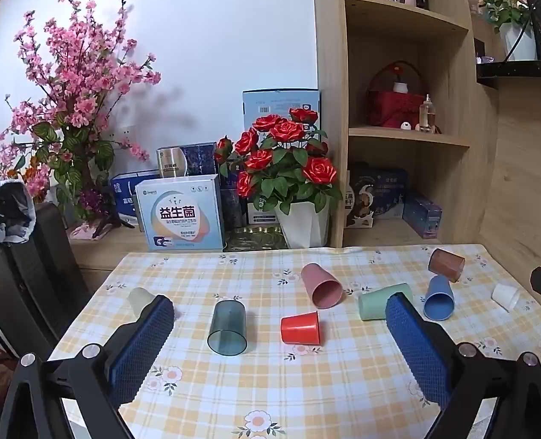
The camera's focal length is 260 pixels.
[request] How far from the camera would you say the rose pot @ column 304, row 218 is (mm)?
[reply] 706 mm
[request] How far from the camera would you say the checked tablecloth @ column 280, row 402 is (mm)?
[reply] 333 mm
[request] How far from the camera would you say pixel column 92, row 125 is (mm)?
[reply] 826 mm
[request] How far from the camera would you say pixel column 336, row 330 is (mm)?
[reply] 471 mm
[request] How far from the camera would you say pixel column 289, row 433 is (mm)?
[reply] 280 mm
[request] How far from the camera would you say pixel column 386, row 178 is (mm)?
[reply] 928 mm
